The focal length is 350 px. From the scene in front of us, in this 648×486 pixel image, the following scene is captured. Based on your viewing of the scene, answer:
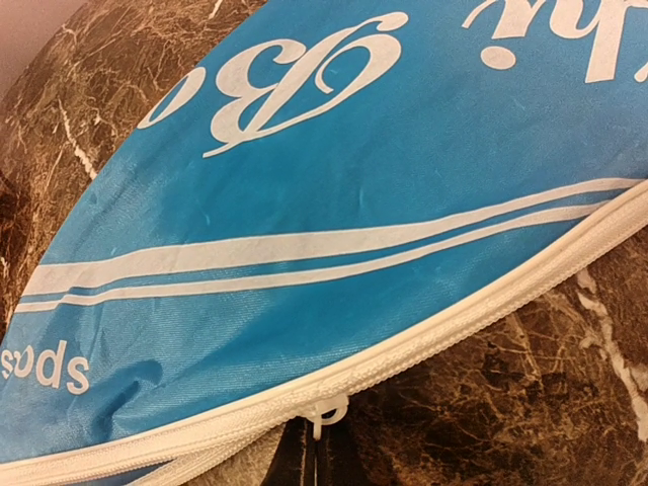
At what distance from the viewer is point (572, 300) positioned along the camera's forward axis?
3.30 inches

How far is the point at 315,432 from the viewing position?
79 millimetres

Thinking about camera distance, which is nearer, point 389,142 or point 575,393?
point 575,393

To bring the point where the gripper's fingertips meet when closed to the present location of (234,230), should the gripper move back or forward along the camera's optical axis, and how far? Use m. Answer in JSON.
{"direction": "forward", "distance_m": 0.026}

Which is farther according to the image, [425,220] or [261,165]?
[261,165]

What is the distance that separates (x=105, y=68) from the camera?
0.218 metres

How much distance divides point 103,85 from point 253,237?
20.2 centimetres

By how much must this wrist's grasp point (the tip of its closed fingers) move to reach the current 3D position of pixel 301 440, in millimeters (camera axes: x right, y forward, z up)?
(-4, -21, 5)

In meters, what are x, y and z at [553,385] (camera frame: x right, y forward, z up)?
(0.070, 0.079, -0.041)

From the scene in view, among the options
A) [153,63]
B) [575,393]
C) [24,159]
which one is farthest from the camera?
[24,159]

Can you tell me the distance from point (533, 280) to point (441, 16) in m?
0.111

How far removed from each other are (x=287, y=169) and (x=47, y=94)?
1.068 feet

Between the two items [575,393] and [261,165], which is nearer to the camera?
[575,393]

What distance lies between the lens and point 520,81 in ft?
0.331

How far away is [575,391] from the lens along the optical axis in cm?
7.6

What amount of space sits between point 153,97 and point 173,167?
0.076 metres

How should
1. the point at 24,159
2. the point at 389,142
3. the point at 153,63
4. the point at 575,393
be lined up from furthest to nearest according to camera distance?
the point at 24,159 → the point at 153,63 → the point at 389,142 → the point at 575,393

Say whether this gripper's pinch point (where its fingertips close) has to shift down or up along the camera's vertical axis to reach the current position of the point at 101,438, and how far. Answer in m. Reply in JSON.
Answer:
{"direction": "down", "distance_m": 0.034}

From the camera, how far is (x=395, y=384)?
0.095 metres

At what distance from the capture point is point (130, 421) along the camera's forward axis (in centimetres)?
11.2

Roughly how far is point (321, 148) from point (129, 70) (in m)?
0.181

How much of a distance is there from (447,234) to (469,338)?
3.1cm

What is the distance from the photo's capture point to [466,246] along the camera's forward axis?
0.092m

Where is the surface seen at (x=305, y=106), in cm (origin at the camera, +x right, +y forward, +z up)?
(-0.4, 12.3, 5.1)

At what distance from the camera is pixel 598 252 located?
0.265ft

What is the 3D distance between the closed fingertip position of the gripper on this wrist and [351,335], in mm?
28

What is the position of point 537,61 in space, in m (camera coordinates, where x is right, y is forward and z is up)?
(0.085, 0.101, 0.069)
